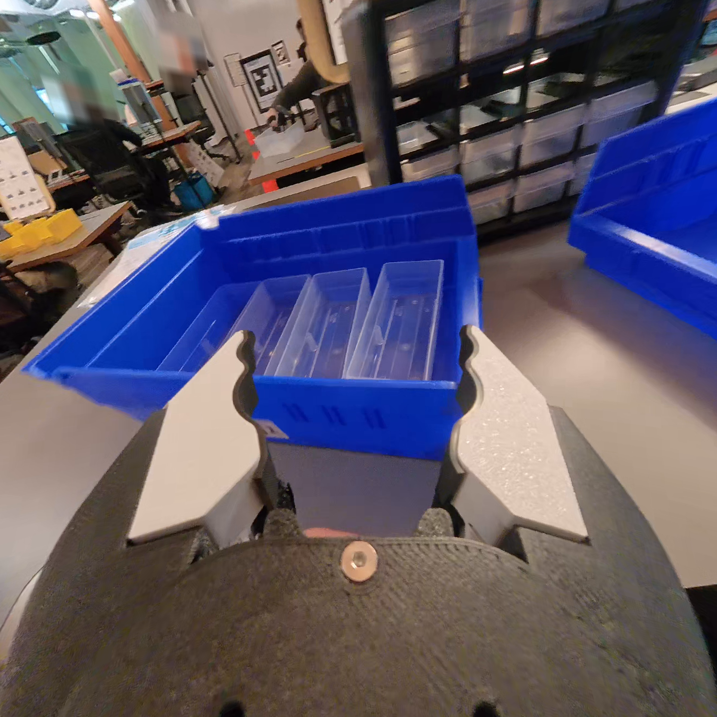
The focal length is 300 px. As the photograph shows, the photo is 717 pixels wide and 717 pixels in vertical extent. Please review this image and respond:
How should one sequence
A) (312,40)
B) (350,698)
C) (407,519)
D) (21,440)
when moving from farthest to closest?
(312,40) → (21,440) → (407,519) → (350,698)

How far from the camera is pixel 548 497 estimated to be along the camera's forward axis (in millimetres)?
64

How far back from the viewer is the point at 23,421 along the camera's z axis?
33.4cm

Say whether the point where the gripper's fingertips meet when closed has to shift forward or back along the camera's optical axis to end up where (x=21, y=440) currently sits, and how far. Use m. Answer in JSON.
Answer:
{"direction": "forward", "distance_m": 0.159}

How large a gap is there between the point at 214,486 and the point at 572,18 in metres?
0.39

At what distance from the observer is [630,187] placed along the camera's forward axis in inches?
10.09

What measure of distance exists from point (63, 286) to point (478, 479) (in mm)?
2623

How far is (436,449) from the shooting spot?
181mm

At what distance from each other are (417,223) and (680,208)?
0.798 ft

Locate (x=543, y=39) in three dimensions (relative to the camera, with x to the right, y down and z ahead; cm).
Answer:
(14.7, -25.3, 23.8)

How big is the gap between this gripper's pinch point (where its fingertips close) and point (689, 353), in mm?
235

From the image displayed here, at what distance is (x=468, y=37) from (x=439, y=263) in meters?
0.17

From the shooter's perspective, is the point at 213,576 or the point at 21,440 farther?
the point at 21,440

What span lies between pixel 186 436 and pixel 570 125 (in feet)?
1.29

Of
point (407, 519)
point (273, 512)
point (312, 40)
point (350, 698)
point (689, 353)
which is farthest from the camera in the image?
point (312, 40)

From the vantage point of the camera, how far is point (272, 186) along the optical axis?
2315mm

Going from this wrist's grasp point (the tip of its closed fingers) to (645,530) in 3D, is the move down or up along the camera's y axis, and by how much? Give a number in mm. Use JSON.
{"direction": "down", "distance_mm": 49}

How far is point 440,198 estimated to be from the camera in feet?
0.84

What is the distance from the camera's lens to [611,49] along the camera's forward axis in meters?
0.27

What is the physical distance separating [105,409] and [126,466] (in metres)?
0.32

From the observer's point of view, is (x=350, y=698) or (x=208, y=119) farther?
(x=208, y=119)

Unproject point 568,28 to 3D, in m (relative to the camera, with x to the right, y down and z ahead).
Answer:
(0.165, -0.259, 0.236)

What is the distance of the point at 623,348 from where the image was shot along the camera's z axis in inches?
8.74

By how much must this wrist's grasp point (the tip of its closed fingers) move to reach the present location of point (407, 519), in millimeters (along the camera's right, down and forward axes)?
(29, 113, 28)

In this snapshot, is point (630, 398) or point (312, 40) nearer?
point (630, 398)

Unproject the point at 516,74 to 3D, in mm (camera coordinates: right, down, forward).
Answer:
(134, -242, 255)

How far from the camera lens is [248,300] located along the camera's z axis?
0.32m
